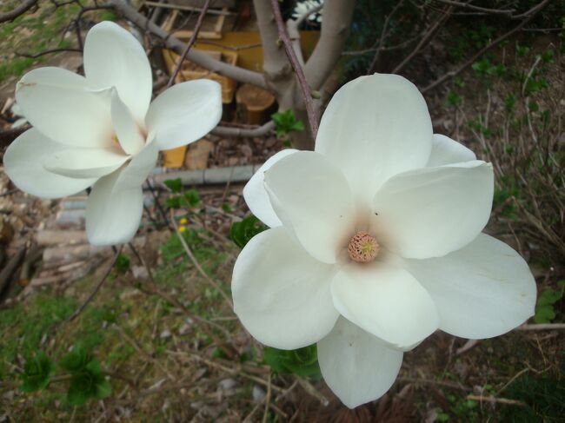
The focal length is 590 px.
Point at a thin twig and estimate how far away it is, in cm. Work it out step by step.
Position in the image: (97, 286)
Edge pixels: (71, 320), (122, 245)
Apparent size = √((122 - 71)² + (320 - 245)²) = 91 px
Physical size ≈ 5.6 cm
Depth = focal length · physical size / apparent size = 590 · 5.6 / 91 = 36.3 cm
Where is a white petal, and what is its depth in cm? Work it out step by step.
Position in the image: (375, 131)
Edge pixels: (347, 178), (406, 81)
Apparent size = √((406 - 347)² + (178 - 81)²) = 114 px
Physical size ≈ 5.1 cm
Depth = focal length · physical size / apparent size = 590 · 5.1 / 114 = 26.4 cm
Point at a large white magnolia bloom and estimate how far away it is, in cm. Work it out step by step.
Position in the image: (375, 241)
Edge pixels: (349, 406), (402, 77)
Apparent size = √((402 - 349)² + (406 - 77)²) = 333 px
Physical size ≈ 14.7 cm
Depth = focal length · physical size / apparent size = 590 · 14.7 / 333 = 26.0 cm
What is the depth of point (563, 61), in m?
0.414
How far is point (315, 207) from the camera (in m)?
0.261
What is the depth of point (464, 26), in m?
0.519
